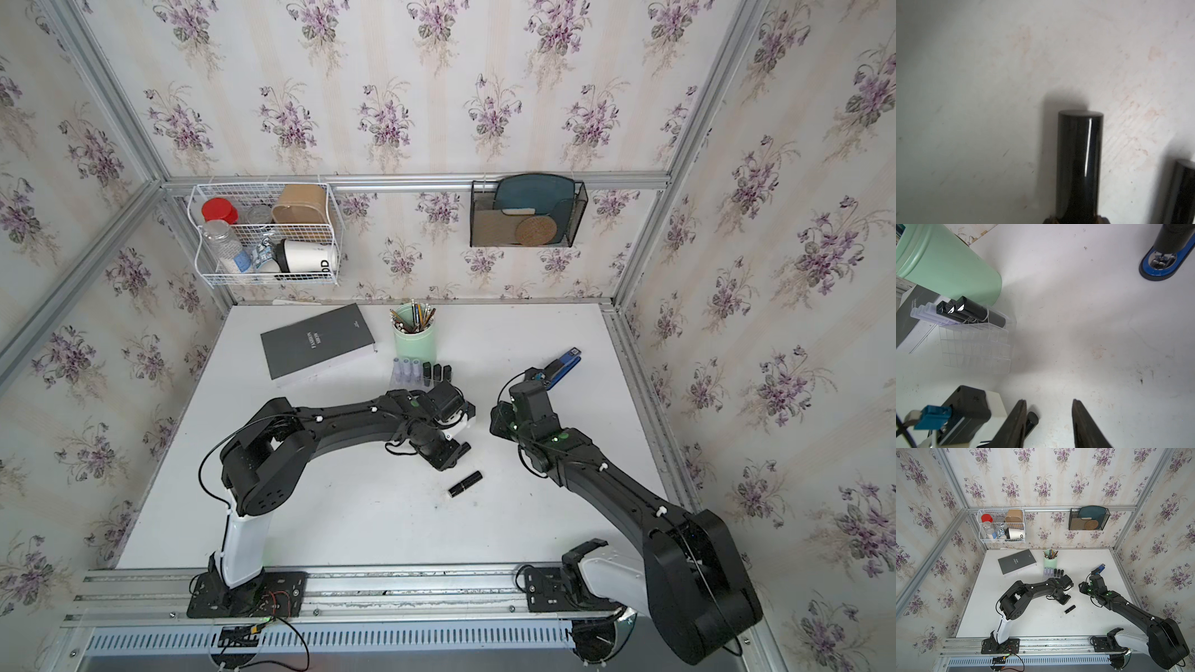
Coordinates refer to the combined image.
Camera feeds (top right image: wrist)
does the spot at pixel [984, 37] exceed 10 centimeters in distance from the camera
no
Does the glossy black lipstick @ [1078, 164] appear closer to the camera than the spot at pixel [1113, 207] in this picture?
yes
Distance of the spot at pixel [1007, 8] from the lens? A rough figure will do.
around 8 centimeters
How far is the spot at pixel [929, 215] from me, looking through this camera? A rough figure will do.
around 9 centimeters
Along the viewing direction, how far away is the spot at pixel [981, 167]? A rough figure will do.
around 9 centimeters
